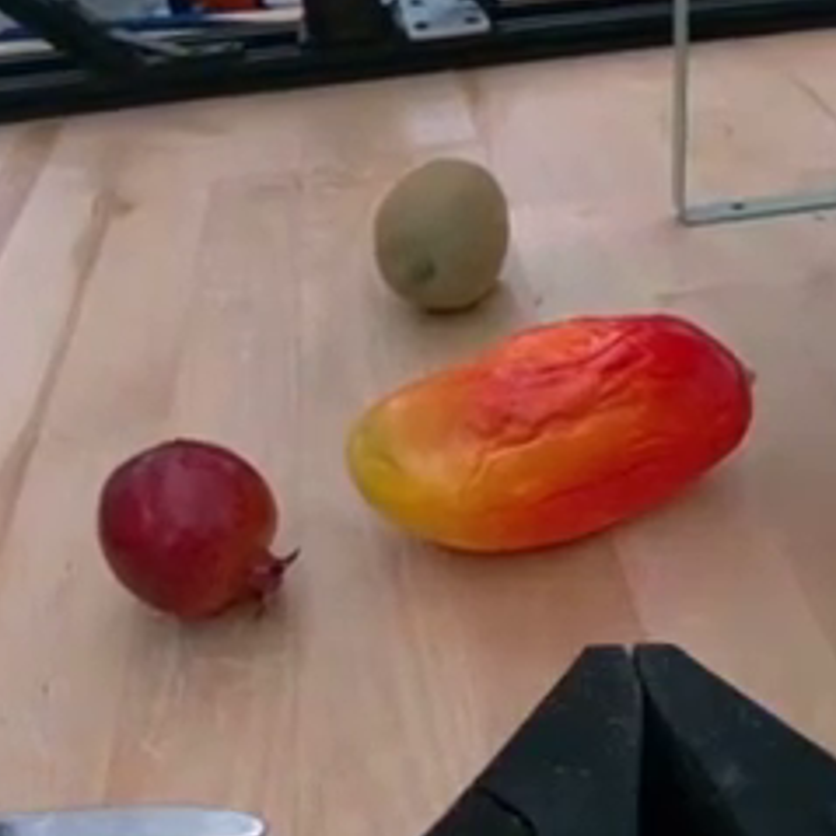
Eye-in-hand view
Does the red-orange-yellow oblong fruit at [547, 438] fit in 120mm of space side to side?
Yes.
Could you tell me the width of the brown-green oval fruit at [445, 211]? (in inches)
In reality, the brown-green oval fruit at [445, 211] is 2.1in wide.
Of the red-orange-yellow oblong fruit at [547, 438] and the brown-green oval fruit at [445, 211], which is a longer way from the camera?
For the red-orange-yellow oblong fruit at [547, 438] versus the brown-green oval fruit at [445, 211], the deeper object is the brown-green oval fruit.
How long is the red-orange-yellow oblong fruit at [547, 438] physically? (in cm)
The estimate for the length of the red-orange-yellow oblong fruit at [547, 438] is 11.2cm.
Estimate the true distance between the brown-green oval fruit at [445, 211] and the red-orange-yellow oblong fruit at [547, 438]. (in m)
Going straight from the brown-green oval fruit at [445, 211] to the red-orange-yellow oblong fruit at [547, 438] covers 0.155m.
